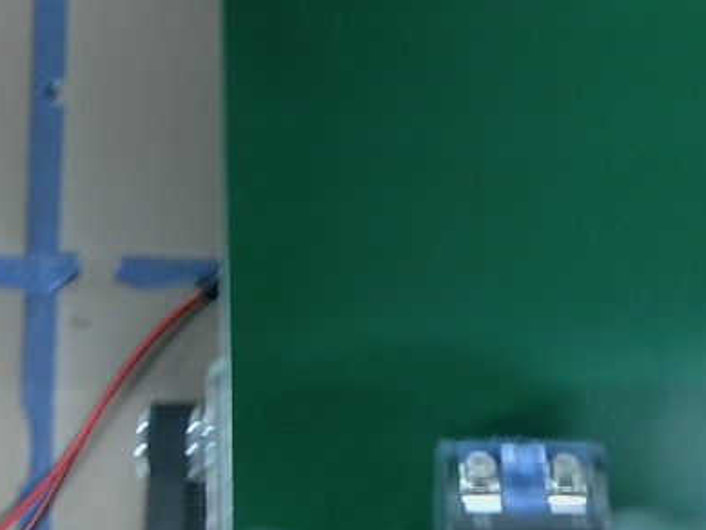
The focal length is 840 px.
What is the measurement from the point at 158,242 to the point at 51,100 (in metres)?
0.052

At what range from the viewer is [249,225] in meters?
0.176

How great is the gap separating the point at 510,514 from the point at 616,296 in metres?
0.053

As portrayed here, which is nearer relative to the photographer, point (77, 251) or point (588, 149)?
point (588, 149)

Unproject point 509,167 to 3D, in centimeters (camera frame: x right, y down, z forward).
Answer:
(3.3, -2.0, 17.4)

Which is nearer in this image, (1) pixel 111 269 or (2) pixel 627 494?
(2) pixel 627 494

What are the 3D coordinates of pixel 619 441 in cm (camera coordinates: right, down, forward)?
(5.6, 3.7, 17.0)

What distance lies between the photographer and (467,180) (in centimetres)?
17.4

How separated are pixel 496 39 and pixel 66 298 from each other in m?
0.152

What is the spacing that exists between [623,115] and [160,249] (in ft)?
0.471

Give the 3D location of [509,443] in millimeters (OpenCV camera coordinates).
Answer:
(31, 35, 163)

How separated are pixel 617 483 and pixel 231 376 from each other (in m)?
0.083

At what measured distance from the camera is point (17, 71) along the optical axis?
0.259 meters

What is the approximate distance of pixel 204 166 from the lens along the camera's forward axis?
25.6 cm

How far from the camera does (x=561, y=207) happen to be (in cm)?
17.3

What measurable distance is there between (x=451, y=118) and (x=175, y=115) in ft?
0.362

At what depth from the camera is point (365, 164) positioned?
17.6cm

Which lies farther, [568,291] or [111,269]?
[111,269]

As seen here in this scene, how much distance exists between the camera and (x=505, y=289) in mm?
173

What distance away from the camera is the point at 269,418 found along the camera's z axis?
175mm

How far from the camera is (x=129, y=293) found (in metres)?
0.256
